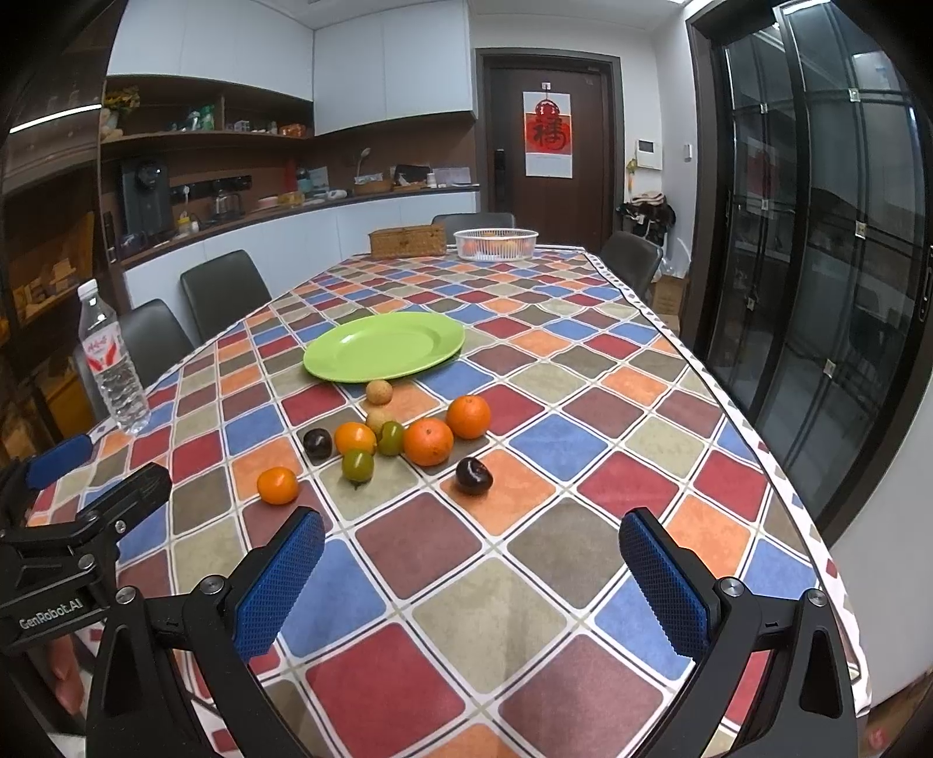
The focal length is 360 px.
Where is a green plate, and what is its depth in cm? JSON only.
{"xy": [390, 346], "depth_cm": 49.1}
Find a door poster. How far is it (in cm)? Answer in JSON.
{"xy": [549, 137], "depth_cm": 198.3}
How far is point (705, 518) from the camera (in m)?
0.226
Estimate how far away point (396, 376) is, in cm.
38.5
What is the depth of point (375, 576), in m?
0.206
